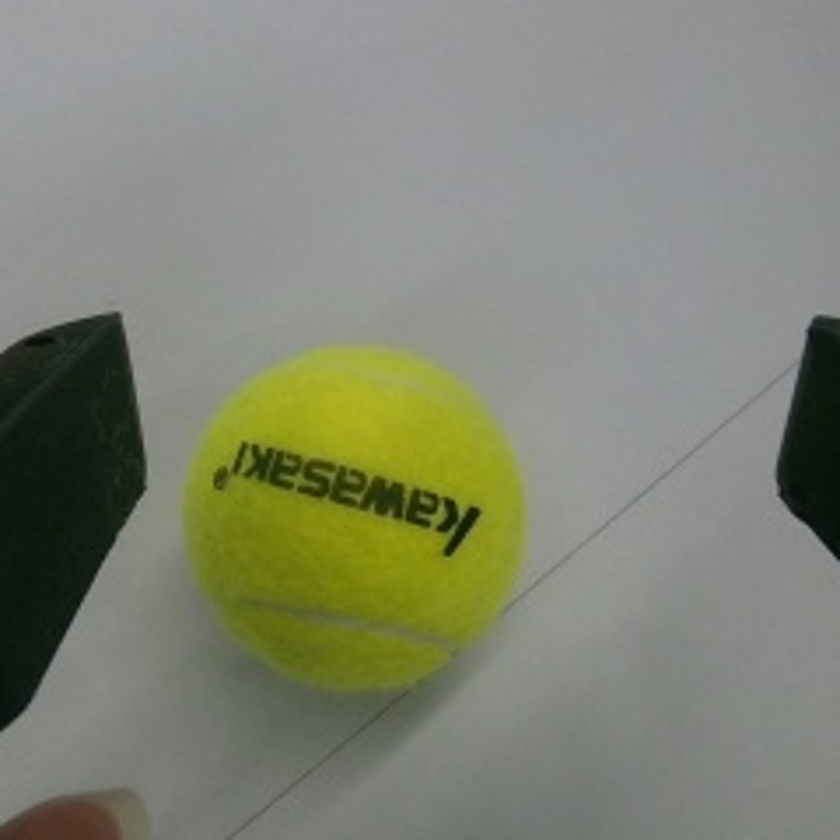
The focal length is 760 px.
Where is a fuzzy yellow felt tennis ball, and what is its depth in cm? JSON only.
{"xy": [355, 516], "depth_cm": 12.1}
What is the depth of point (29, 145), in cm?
20.8
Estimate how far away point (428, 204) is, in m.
0.222
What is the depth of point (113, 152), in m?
0.212
